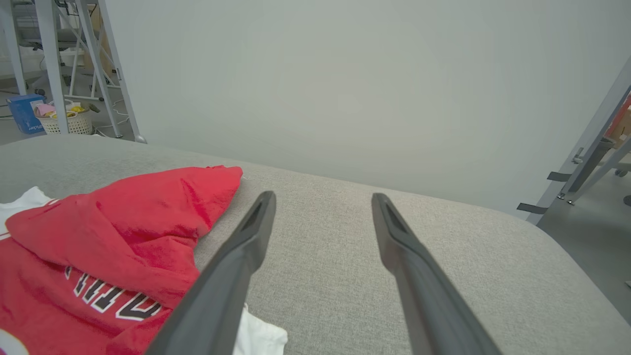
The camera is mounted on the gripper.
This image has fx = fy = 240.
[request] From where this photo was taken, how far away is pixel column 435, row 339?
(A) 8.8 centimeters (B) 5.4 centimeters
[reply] B
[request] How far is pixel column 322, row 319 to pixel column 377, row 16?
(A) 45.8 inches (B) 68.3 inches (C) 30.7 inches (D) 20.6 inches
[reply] D
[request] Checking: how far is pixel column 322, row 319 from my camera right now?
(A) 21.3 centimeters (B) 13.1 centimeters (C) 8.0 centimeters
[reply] A
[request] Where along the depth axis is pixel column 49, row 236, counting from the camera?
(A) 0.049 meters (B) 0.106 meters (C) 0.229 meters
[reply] C
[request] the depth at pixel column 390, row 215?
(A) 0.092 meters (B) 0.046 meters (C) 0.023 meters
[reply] A
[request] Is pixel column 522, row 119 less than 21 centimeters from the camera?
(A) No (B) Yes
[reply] A
